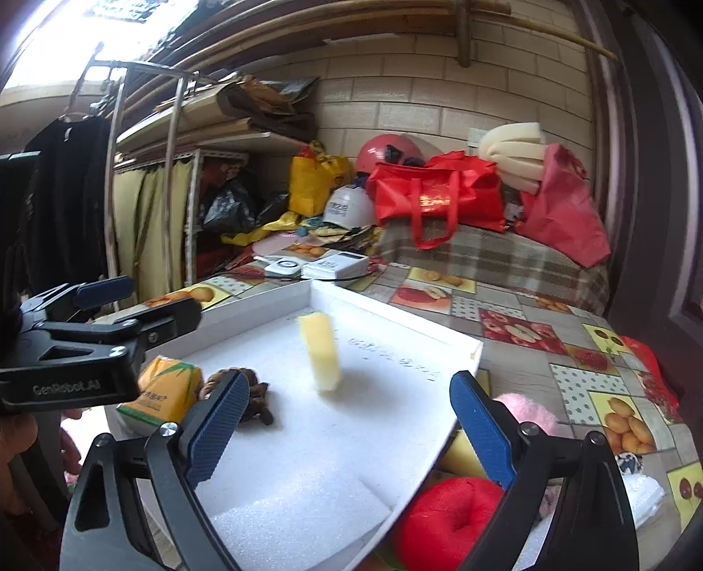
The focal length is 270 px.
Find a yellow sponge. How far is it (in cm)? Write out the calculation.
Location: (323, 356)
Opposite edges: (307, 356), (337, 347)
Apparent size = √((337 − 307)² + (356 − 347)²) = 31 px
True size ≈ 2.6 cm
Distance = focal length × true size / apparent size = 270 × 2.6 / 31 = 22.6 cm
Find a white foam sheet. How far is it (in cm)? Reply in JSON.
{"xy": [299, 514], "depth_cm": 11.2}
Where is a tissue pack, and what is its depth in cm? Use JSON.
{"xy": [165, 389], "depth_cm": 16.4}
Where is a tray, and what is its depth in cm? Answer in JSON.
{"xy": [396, 316], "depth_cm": 31.8}
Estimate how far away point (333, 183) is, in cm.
94.4
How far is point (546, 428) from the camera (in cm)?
14.0
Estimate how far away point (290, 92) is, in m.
0.895
